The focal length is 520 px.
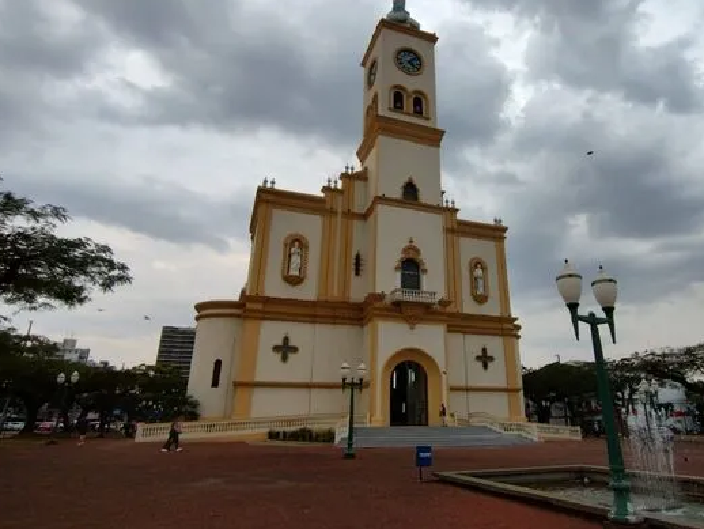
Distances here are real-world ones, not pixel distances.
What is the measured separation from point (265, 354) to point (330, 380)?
11.8ft

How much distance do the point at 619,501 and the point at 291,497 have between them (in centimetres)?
566

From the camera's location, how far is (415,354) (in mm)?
27312

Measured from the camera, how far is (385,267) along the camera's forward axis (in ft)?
93.5

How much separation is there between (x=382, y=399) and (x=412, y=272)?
285 inches

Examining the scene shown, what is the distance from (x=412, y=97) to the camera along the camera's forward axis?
33239 millimetres

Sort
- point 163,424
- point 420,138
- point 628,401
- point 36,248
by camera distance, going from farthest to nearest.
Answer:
point 628,401, point 420,138, point 163,424, point 36,248

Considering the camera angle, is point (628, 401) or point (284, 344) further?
point (628, 401)

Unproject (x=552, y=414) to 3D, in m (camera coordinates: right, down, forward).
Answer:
(25.99, 19.28, 65.68)

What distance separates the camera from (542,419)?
5250 cm

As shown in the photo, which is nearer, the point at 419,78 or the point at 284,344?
the point at 284,344

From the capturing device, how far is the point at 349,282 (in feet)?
97.3

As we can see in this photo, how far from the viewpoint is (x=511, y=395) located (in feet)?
97.5

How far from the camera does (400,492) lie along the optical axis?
394 inches

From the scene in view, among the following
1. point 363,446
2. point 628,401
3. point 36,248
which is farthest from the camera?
point 628,401

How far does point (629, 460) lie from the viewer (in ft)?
52.6

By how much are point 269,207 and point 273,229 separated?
1265 mm

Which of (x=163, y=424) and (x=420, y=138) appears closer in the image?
(x=163, y=424)

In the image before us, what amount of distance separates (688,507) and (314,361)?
68.2ft

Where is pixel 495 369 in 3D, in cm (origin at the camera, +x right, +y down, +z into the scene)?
(844, 609, 2993)

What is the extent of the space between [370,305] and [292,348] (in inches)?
179

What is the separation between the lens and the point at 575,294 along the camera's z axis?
7.16 meters

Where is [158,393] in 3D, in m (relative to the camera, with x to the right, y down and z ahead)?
(-14.20, 9.53, 41.28)
